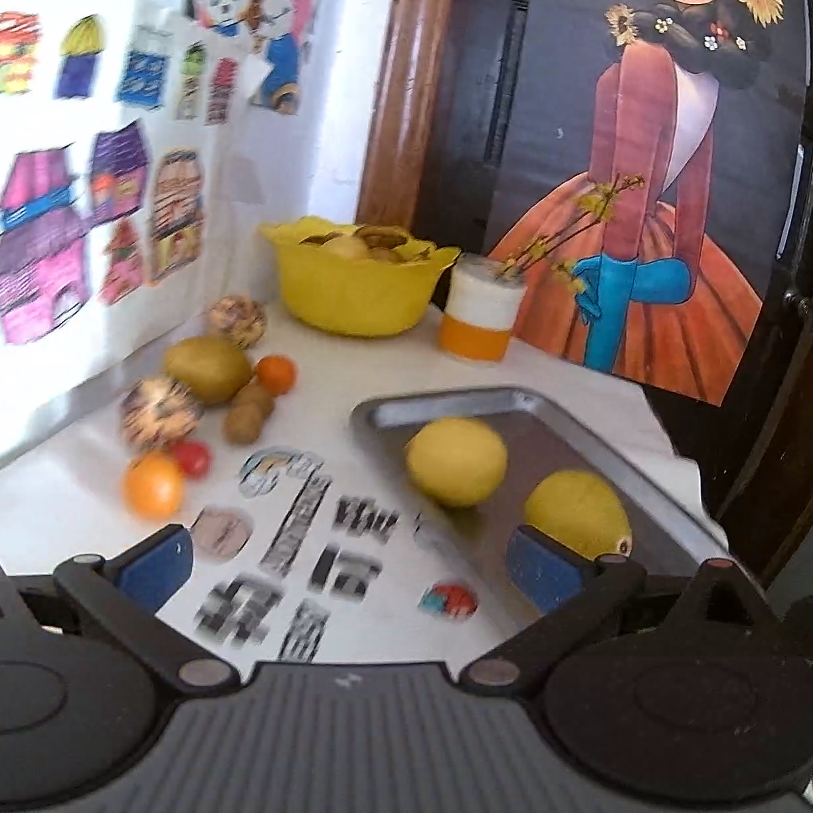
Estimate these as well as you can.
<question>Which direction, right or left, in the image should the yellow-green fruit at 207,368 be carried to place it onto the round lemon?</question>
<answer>Right</answer>
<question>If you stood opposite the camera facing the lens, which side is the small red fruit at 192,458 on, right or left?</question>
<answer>Right</answer>
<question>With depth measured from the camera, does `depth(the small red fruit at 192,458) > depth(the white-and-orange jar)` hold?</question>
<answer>No</answer>
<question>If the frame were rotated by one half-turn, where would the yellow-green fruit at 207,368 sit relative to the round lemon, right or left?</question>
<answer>Right</answer>
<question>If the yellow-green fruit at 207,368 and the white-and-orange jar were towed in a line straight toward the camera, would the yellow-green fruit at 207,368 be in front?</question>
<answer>Yes</answer>
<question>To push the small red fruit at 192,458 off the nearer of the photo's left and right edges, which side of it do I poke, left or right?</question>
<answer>Right</answer>
